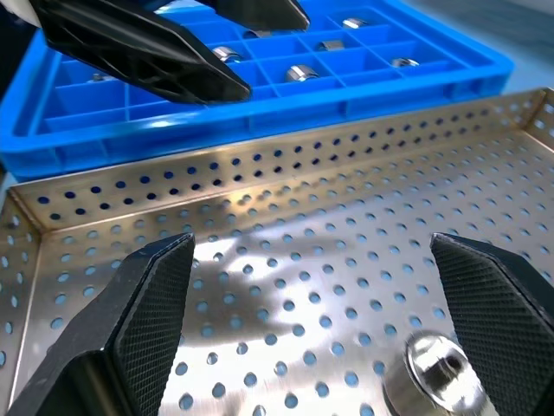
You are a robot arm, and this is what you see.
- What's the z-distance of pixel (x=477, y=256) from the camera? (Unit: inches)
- About 3.1 in
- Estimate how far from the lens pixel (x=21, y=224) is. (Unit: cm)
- About 19.9 cm
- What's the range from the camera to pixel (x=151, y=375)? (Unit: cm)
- About 6.8 cm
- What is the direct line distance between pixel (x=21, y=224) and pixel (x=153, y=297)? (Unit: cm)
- About 17.9 cm
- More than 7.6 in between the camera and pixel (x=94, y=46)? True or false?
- False
